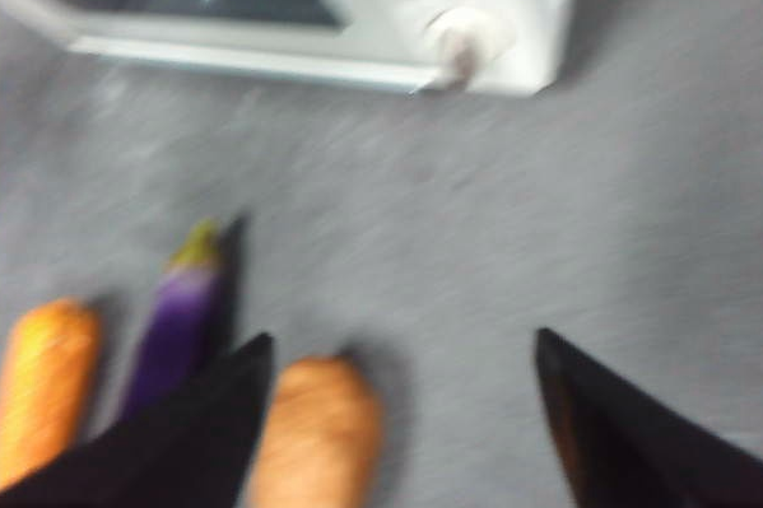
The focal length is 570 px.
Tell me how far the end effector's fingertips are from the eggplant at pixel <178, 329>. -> 25.5 centimetres.
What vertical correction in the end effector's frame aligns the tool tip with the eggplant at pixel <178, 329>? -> Down by 11.5 centimetres.
